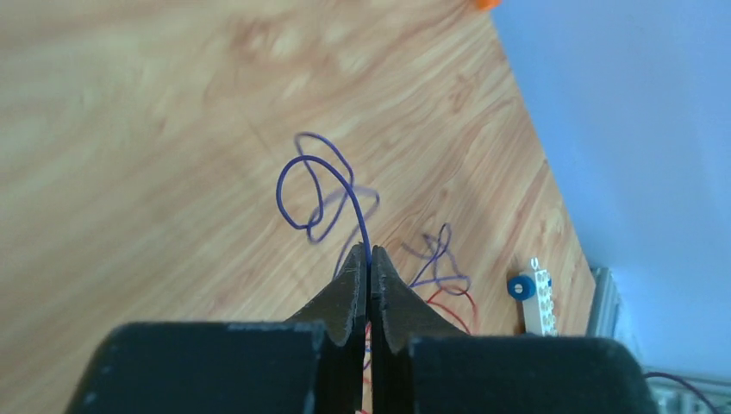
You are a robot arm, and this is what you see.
Taking 50 centimeters as the threshold, is the point at column 276, row 135 beyond it from the camera?
Answer: no
Which sits closer to the camera, the point at column 433, row 391 or the point at column 30, row 360, in this frame? Answer in a sentence.
Answer: The closer one is the point at column 433, row 391.
Need depth of the point at column 396, row 286 from the camera. Give it in cm. Roughly is fine. Tell me briefly.
Answer: 10 centimeters from the camera.
Which object lies further away from the lens, the point at column 453, row 280 or the point at column 339, row 79? Answer in a sentence.
Answer: The point at column 453, row 280 is the farther one.
Estimate the distance between the camera and the point at column 325, row 153. Give it in cm. Roughly is fine. Tell me briefly.
Answer: 26 centimeters, roughly.
